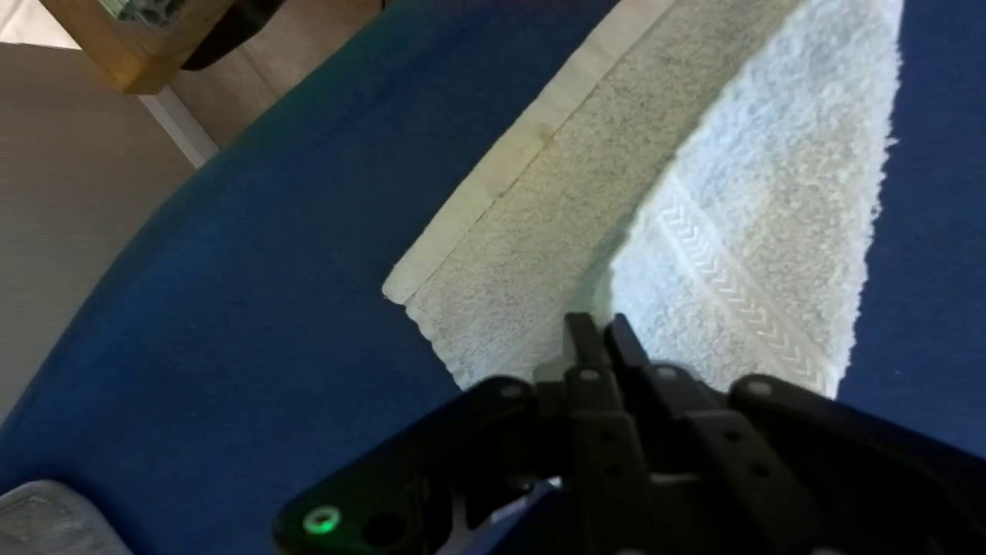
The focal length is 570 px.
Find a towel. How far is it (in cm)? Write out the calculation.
Location: (665, 203)
Opposite edges: (458, 188), (876, 198)
Span in the image = sqrt((876 - 458)**2 + (198 - 188)**2) = 418 px
Real span ~ 15.2 cm
Depth = focal length * real span / span in the image = 570 * 15.2 / 418 = 20.7 cm
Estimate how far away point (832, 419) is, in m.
0.11
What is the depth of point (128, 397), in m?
0.29
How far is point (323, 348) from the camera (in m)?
0.26
